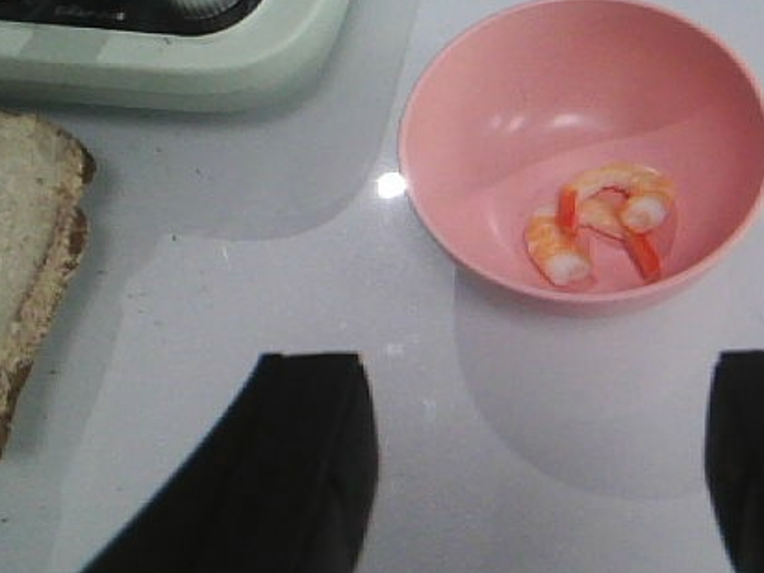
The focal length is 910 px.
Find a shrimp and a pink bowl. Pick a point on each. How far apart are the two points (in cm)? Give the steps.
Shrimp: pixel (559, 256), depth ≈ 35.1 cm
Pink bowl: pixel (559, 86), depth ≈ 37.4 cm
Difference across the image ≈ 6.8 cm
Depth difference = 37.4 − 35.1 = 2.3 cm
Straight-line distance = √(difference across the image² + depth difference²) = √(6.8² + 2.3²) = 7.2 cm
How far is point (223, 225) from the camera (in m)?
0.382
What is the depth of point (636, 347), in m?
0.344
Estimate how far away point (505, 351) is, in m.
0.346
